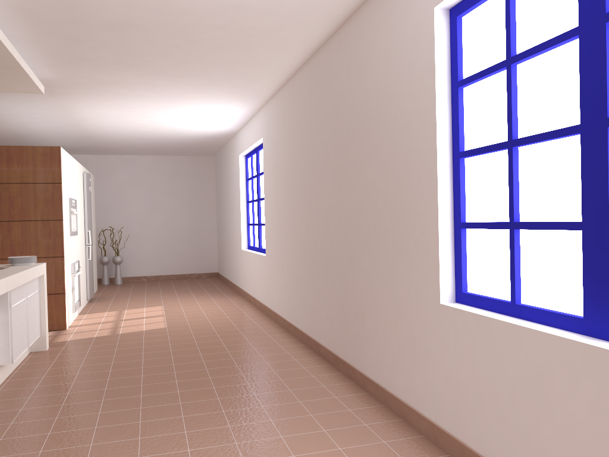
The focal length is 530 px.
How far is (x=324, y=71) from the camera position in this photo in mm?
4120

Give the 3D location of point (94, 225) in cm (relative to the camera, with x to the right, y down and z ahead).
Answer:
(-360, -5, 904)

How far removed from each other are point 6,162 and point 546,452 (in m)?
5.66

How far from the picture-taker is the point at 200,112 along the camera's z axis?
651cm

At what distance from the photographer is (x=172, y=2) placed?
3.26 metres

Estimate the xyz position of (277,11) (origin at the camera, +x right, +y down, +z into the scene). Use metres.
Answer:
(-0.18, -1.42, 3.44)

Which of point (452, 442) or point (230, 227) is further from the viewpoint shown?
point (230, 227)

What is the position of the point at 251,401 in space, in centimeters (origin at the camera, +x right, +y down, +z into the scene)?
(-33, 109, 332)

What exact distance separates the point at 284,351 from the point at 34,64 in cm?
322

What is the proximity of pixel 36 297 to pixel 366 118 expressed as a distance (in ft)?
10.8

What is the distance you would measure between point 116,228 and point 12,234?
15.7 ft

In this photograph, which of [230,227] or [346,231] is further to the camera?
[230,227]

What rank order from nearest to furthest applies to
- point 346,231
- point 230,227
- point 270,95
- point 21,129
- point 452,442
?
point 452,442 → point 346,231 → point 270,95 → point 21,129 → point 230,227

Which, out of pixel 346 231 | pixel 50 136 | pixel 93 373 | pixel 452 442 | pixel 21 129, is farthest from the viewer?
pixel 50 136

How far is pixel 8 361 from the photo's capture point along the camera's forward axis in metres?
3.79

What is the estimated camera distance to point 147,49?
4118 mm

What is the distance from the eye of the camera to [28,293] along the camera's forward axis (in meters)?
4.32

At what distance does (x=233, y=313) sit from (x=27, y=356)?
2.47 meters

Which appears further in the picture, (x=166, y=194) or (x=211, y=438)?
(x=166, y=194)

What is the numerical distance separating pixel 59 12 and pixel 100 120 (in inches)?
145

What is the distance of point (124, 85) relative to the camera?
5196mm

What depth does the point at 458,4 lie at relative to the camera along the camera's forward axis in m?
2.49

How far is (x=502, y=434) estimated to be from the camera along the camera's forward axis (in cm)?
214
